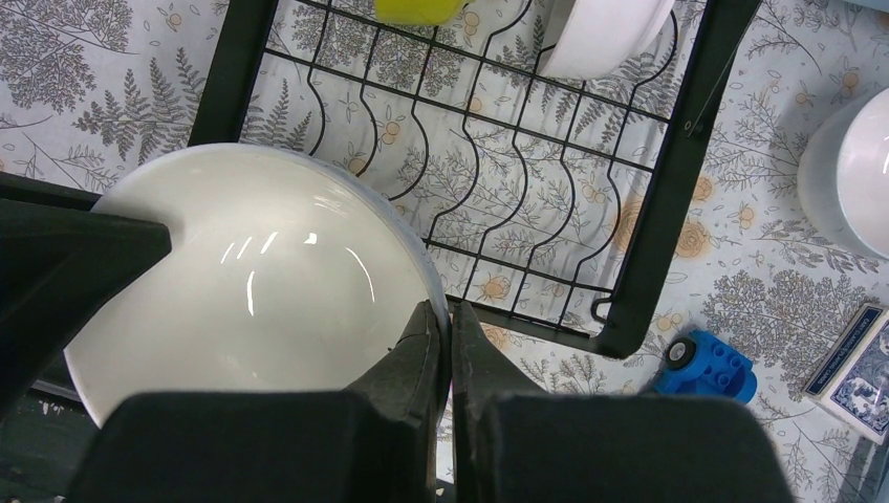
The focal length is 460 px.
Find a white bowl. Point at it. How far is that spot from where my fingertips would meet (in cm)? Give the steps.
Where the fingertips would meet: pixel (446, 312), depth ≈ 14.9 cm
White bowl: pixel (838, 210), depth ≈ 28.9 cm
Forward = object depth - fingertip depth = 28.9 - 14.9 = 14.0 cm
Right of the fingertips ≈ 25.2 cm
Down from the fingertips ≈ -4.8 cm
Total distance = √(forward² + right² + down²) = √(14.0² + 25.2² + (-4.8)²) = 29.2 cm
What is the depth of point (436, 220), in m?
0.330
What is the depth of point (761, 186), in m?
0.348
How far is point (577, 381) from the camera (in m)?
0.348
